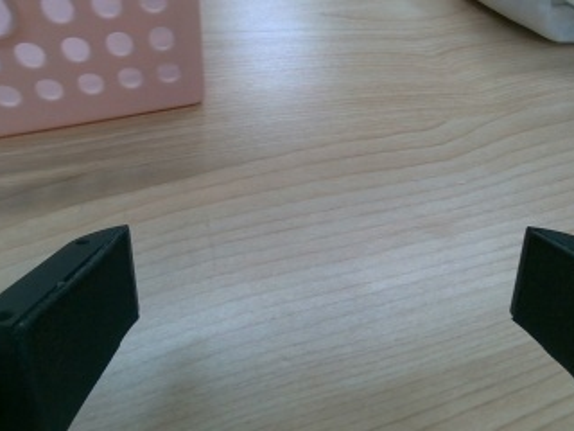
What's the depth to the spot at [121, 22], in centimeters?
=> 13.9 cm
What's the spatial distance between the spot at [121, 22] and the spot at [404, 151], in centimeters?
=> 12.5 cm
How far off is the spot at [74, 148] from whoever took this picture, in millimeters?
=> 165 mm
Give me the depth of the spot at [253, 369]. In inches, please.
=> 4.8 in
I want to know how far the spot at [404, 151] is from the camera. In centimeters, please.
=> 17.4 cm
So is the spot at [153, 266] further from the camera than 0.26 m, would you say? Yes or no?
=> no
